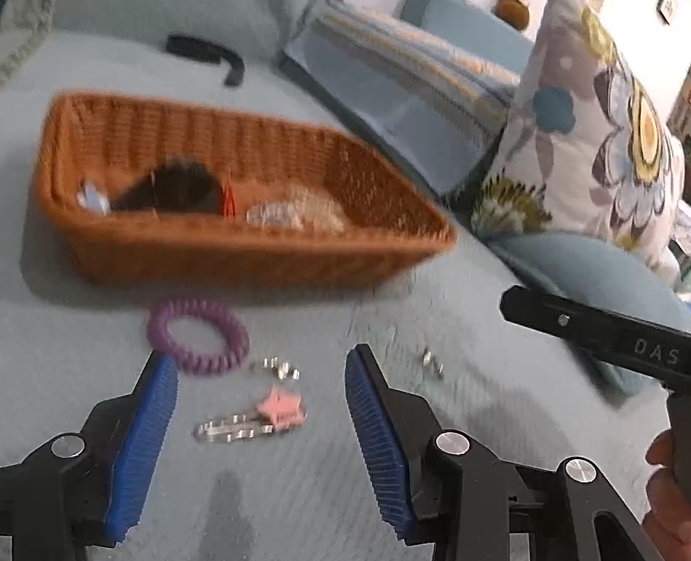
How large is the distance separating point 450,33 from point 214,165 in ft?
4.413

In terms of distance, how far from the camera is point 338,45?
3.082 feet

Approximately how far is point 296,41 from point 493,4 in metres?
1.000

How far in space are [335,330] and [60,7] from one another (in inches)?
40.46

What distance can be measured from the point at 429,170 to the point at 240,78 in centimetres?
41.8

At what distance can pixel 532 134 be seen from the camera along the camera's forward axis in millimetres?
531

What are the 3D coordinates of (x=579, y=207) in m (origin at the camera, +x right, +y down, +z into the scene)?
(0.333, -0.093, 0.561)

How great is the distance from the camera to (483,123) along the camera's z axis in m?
0.627

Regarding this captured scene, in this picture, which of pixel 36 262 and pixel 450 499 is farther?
pixel 36 262

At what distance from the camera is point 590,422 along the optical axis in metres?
0.345

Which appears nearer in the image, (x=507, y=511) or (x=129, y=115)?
(x=507, y=511)

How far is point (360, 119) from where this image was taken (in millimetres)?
799

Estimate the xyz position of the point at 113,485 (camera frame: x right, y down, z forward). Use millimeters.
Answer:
(-37, 35, 62)

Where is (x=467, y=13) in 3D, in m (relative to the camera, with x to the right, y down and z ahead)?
(0.475, -0.924, 1.353)

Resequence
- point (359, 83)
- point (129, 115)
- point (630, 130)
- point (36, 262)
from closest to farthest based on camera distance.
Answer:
1. point (36, 262)
2. point (129, 115)
3. point (630, 130)
4. point (359, 83)

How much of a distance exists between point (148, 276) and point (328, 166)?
249mm

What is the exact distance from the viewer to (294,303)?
11.75 inches

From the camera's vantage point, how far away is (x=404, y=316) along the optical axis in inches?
13.45

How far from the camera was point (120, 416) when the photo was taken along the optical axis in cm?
7.9

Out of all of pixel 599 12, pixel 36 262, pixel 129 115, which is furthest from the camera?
pixel 599 12

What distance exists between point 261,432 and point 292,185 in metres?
0.265

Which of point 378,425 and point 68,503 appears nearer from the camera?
point 68,503

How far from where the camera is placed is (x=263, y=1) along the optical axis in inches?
39.10
